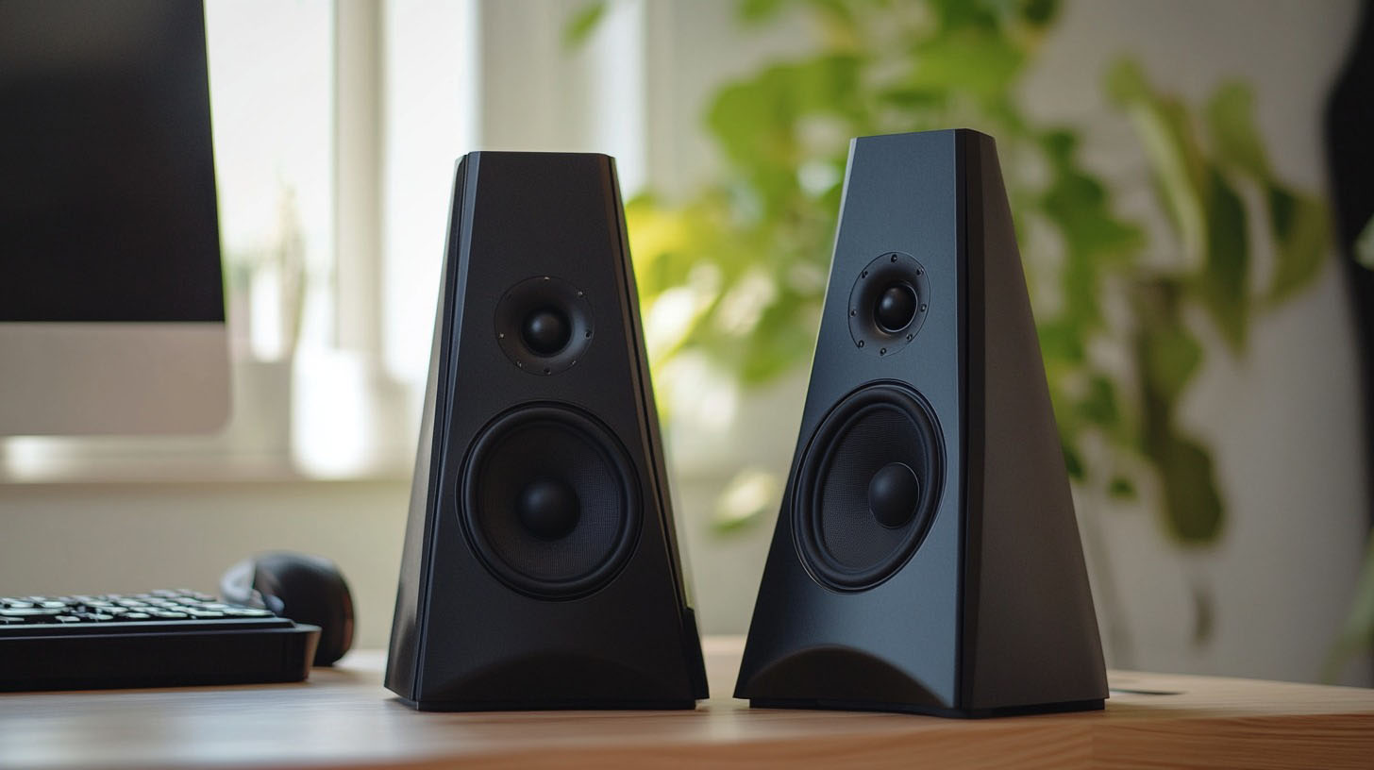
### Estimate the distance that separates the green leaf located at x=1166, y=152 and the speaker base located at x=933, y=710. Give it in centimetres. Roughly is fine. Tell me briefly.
Looks like 94 centimeters.

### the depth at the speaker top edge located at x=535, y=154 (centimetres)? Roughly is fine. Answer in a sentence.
Its depth is about 88 centimeters.

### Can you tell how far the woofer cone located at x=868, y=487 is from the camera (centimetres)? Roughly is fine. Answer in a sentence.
It's roughly 84 centimeters from the lens.

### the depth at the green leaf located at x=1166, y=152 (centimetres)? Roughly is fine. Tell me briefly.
Depth: 163 centimeters.

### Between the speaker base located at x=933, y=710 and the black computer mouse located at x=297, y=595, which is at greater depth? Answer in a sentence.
It would be the black computer mouse.

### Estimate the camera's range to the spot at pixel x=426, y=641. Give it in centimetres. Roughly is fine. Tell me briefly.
Approximately 82 centimeters.

